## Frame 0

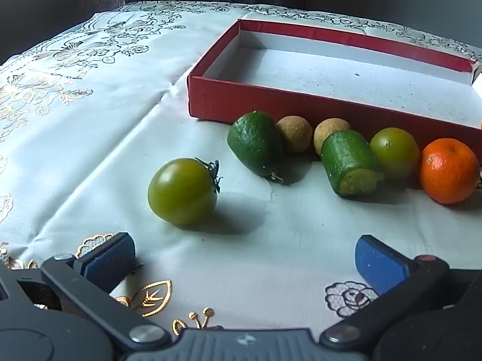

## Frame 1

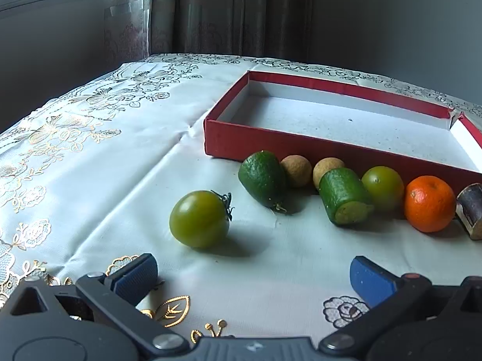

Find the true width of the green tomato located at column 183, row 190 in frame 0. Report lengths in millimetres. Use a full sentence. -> The physical width of the green tomato located at column 183, row 190 in frame 0 comes out to 34 mm.
